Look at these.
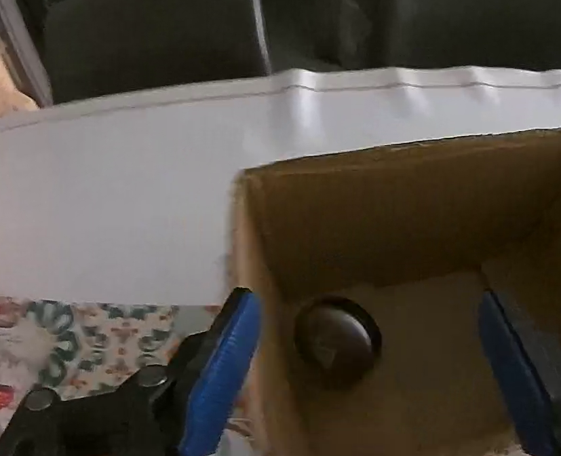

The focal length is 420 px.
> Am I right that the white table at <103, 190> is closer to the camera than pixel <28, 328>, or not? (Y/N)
N.
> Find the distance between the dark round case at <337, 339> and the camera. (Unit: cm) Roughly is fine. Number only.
25
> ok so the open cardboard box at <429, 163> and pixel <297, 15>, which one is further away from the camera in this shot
pixel <297, 15>
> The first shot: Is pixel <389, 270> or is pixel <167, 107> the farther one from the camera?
pixel <167, 107>
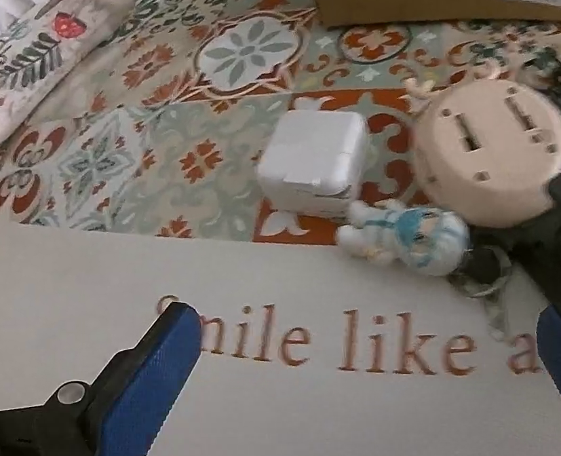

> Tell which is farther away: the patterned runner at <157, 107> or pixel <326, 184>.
patterned runner at <157, 107>
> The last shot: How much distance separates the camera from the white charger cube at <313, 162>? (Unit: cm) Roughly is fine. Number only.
18
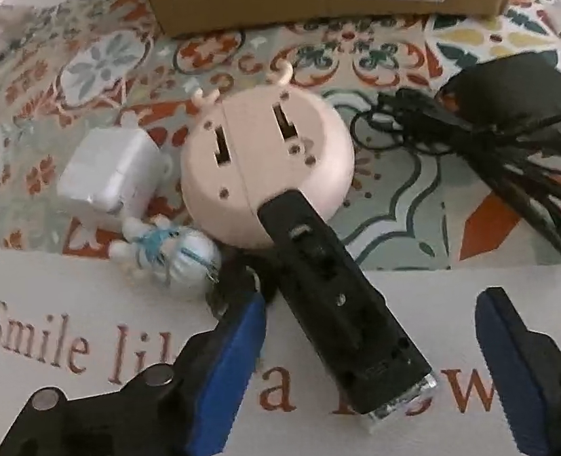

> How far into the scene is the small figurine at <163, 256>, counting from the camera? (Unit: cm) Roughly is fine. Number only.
15
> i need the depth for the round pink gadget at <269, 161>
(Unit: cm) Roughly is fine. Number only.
15
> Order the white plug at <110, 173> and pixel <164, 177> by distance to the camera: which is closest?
white plug at <110, 173>
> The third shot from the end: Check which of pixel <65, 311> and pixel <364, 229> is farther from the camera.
pixel <65, 311>
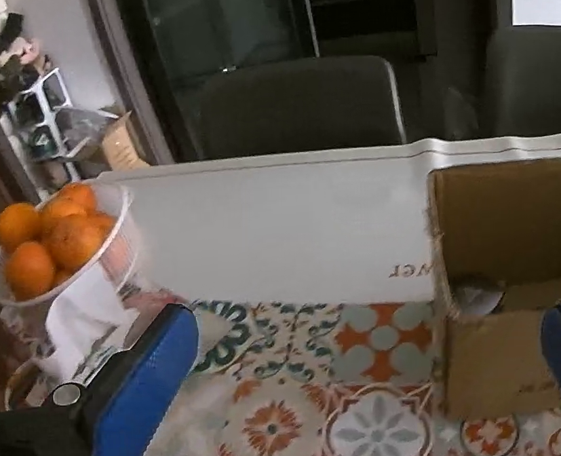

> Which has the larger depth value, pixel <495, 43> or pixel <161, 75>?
pixel <161, 75>
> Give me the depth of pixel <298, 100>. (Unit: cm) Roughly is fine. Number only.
68
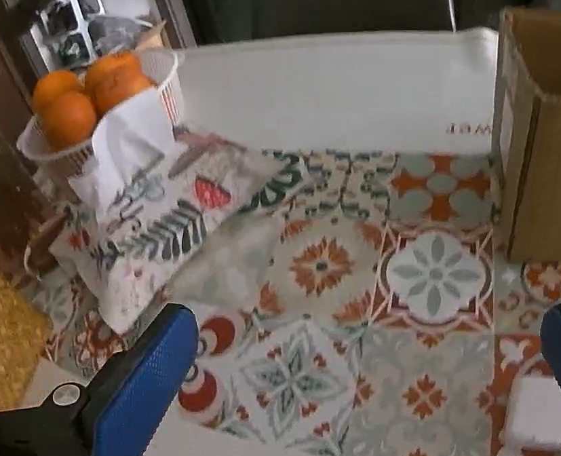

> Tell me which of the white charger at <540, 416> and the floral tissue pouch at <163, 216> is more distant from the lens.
floral tissue pouch
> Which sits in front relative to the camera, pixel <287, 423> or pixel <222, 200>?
pixel <287, 423>
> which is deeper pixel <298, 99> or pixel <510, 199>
pixel <298, 99>
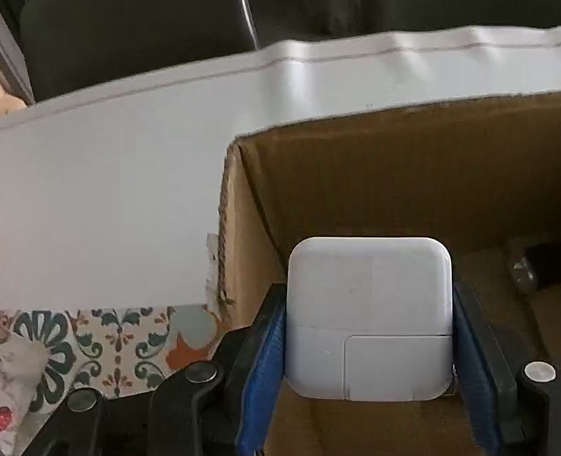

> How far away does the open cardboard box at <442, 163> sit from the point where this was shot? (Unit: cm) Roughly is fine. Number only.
20
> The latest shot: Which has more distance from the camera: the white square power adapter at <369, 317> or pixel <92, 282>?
pixel <92, 282>
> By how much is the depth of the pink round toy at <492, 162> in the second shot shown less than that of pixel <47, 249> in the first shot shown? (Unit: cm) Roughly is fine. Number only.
25
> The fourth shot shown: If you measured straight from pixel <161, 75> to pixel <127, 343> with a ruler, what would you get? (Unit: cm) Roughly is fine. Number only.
157
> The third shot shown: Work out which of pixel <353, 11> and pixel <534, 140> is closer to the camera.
pixel <534, 140>
